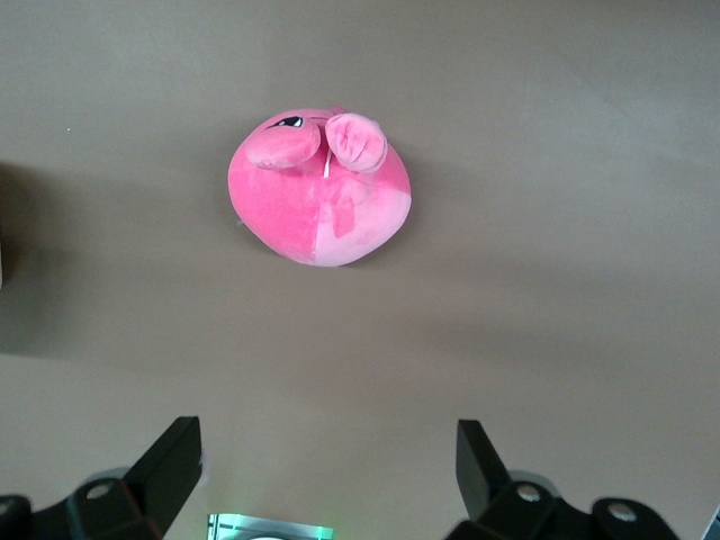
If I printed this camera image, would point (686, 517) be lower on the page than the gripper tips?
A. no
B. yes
B
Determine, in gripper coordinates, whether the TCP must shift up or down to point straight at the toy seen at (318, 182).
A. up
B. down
A
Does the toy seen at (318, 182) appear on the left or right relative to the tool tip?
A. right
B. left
B
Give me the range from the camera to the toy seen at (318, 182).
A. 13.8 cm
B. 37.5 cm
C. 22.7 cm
B
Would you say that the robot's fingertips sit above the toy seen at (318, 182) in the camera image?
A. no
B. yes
A
